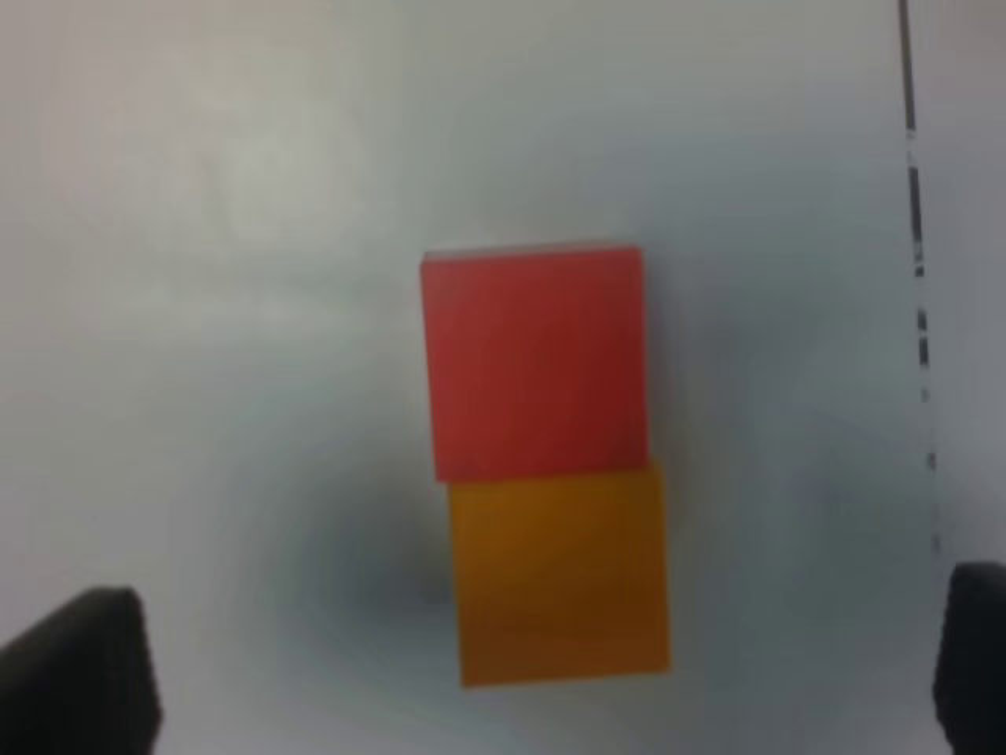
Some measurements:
Which vertical direction in the frame gets the square at 560,573 over to the red block at 536,353?
=> Up
Is the square at 560,573 narrower than a width of 0.8 in? Answer yes or no.
=> No
Would you say the red block at 536,353 is wider than 0.82 in? Answer yes or no.
=> Yes
